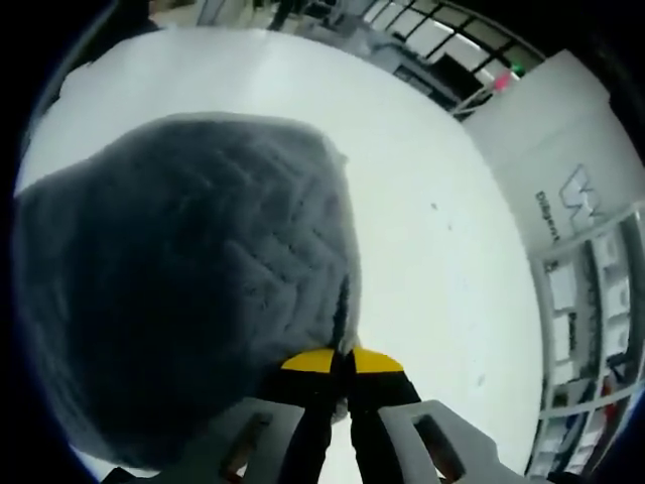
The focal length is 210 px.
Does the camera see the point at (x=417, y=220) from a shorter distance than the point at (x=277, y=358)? Nope
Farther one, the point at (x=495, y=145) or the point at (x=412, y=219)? point at (x=495, y=145)
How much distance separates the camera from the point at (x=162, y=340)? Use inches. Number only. 2.7
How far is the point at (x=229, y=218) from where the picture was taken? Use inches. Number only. 4.1
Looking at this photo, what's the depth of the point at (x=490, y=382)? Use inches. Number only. 7.8
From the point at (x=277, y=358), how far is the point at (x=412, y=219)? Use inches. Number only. 7.0
